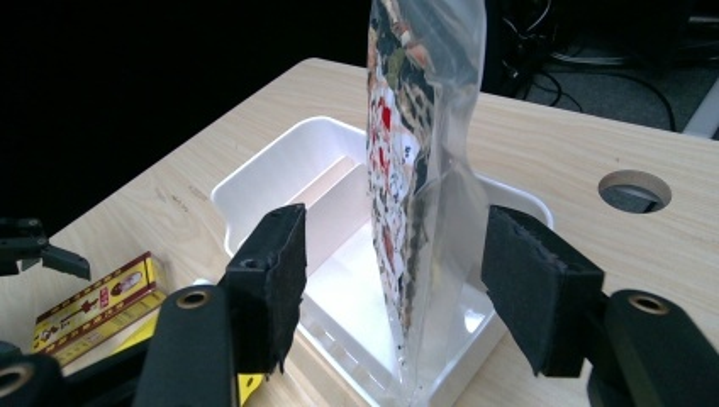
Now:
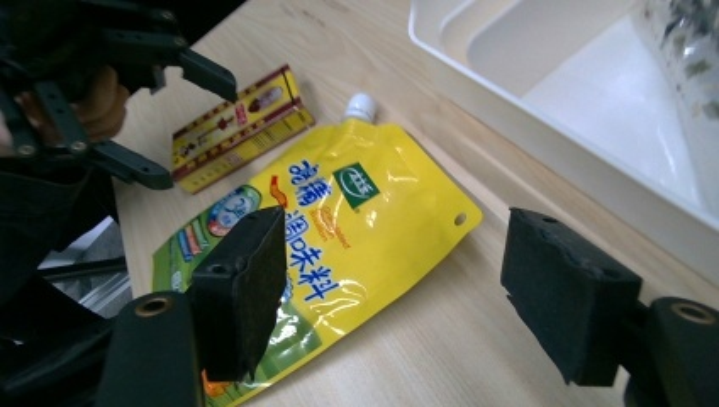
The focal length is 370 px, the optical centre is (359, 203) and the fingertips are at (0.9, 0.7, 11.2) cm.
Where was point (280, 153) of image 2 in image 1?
[137, 328]
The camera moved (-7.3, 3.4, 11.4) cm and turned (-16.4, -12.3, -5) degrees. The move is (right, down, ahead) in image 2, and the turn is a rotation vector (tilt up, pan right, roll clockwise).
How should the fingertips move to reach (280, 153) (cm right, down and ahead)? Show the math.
Same point in image 1: (137, 328)
Lens distortion: small
Corrected for the turn = (137, 328) rotated by (16.4, 12.3, 5) degrees = (237, 198)
Parallax in y = 198 − 153 = 45 px
Pixels from centre = 198 − 203 = -5 px
Depth = (focal length × move down − pixels from centre × move ahead) ÷ parallax = (370 × 3.4 − (-5) × 11.4) ÷ 45 = (1258 − (-57)) ÷ 45 = 1315 ÷ 45 = 29.2 cm
Right of the camera = (x − centre x) × depth ÷ focal length = (280 − 359) × 29.2 ÷ 370 = -6.2 cm
Down from the camera = (y − centre y) × depth ÷ focal length = (153 − 203) × 29.2 ÷ 370 = -3.9 cm
From the fingertips = (right, down, depth) − fingertips = (-6.2, -3.9, 29.2) − (0.9, 0.7, 11.2) = (-7.1, -4.6, 18.0) cm
Would closing now pinch that exact spot? no
